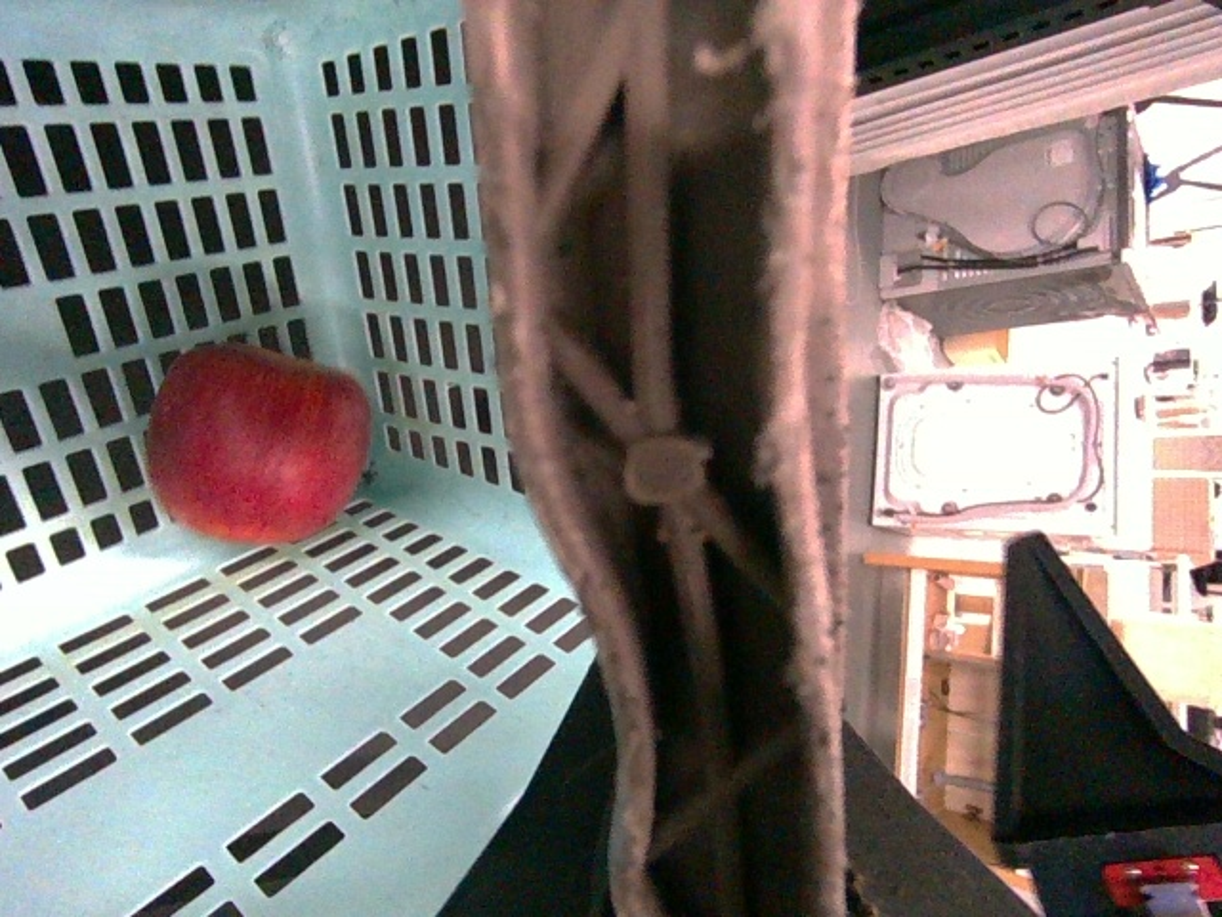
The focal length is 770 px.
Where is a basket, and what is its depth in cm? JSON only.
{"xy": [302, 726], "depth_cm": 24.3}
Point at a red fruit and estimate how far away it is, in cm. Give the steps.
Position in the image: (256, 430)
Edges: (231, 539), (280, 356)
Size in pixels = √((280 - 231)² + (539 - 356)²) = 189 px
Actual size ≈ 6.8 cm
Depth = focal length · actual size / size in pixels = 770 · 6.8 / 189 = 27.7 cm
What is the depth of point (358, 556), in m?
0.32
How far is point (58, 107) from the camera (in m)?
0.25
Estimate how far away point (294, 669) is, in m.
0.27
